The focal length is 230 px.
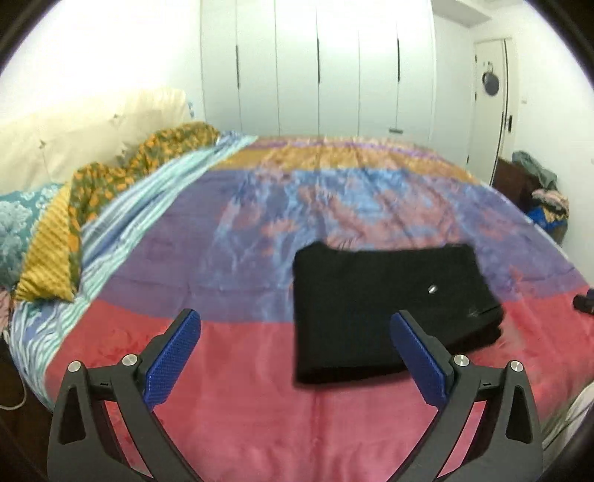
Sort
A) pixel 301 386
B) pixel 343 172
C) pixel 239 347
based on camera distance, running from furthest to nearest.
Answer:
pixel 343 172, pixel 239 347, pixel 301 386

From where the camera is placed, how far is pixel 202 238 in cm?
42.9

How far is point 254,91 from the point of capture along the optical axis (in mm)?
1691

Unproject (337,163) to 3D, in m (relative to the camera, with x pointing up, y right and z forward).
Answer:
(0.311, 0.167, 0.826)

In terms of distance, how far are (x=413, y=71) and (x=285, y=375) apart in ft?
7.824

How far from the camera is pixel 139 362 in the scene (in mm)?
60

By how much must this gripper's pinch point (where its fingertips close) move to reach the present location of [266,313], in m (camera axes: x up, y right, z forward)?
(-0.054, -0.035, 0.155)

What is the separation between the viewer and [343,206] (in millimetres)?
518

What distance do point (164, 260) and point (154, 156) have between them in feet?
2.156

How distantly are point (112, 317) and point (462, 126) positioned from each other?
10.050 ft

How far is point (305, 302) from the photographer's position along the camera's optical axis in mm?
280

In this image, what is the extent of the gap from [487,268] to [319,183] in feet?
1.618

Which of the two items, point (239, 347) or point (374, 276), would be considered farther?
point (374, 276)

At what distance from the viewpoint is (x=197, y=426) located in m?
0.155

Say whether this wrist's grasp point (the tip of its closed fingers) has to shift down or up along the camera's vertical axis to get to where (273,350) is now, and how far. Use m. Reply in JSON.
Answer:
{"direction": "down", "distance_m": 0.084}

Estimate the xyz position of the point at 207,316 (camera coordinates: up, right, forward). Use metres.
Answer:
(-0.096, -0.115, 0.281)

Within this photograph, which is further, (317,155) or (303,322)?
(317,155)

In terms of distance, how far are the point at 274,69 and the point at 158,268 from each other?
6.518 feet

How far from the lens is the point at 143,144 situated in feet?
2.524

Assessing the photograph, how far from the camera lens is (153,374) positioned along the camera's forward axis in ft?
0.190

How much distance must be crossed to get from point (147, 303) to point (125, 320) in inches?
1.84

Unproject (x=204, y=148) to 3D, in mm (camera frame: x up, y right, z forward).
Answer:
(479, -440, 1002)

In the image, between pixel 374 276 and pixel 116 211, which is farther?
pixel 116 211

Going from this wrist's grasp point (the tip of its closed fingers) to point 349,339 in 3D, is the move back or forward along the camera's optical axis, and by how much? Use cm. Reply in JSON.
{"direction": "forward", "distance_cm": 9.8}

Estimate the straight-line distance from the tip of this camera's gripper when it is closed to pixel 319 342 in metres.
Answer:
0.124

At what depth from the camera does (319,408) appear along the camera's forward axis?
0.179 m

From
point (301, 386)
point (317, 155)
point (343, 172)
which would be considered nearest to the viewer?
point (301, 386)
